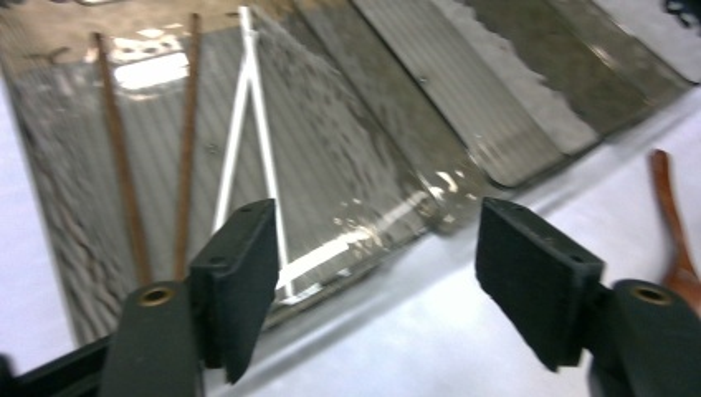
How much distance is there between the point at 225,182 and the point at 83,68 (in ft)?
0.463

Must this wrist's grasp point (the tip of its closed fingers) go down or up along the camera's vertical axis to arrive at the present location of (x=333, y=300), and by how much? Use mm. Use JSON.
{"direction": "down", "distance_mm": 54}

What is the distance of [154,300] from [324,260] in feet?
0.532

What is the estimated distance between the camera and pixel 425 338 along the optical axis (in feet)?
0.719

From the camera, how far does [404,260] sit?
239 millimetres

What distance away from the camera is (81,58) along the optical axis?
260mm

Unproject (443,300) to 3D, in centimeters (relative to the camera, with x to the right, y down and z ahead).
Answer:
(6.1, 6.5, 23.2)

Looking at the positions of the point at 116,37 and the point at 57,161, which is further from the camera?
the point at 116,37

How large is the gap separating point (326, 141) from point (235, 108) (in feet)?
0.235

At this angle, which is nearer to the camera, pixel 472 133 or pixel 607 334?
pixel 607 334

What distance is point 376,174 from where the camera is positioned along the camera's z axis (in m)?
0.229

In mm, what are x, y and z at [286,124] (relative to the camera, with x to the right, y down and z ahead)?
(-47, -55, 267)

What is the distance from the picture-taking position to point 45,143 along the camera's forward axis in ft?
0.560

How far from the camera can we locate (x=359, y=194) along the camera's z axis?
0.248 meters

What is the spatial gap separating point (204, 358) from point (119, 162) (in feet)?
0.681

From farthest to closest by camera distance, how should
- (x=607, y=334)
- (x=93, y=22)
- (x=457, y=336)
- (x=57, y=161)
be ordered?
(x=93, y=22), (x=457, y=336), (x=57, y=161), (x=607, y=334)

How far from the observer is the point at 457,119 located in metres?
0.301

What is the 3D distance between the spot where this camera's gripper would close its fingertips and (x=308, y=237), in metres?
0.124

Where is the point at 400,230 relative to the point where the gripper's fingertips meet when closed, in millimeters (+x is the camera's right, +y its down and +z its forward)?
(25, 14, 131)

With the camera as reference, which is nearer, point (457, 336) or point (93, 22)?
point (457, 336)

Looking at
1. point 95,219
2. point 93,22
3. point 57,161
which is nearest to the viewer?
point 57,161

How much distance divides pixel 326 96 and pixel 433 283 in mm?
143

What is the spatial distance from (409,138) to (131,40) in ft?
0.748

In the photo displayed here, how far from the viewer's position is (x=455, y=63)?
0.332m

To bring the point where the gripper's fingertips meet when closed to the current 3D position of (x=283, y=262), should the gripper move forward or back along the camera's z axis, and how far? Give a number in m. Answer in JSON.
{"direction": "forward", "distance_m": 0.108}

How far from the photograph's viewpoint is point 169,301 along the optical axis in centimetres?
6.4

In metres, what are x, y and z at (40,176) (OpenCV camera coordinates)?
(-0.127, -0.009, 0.145)
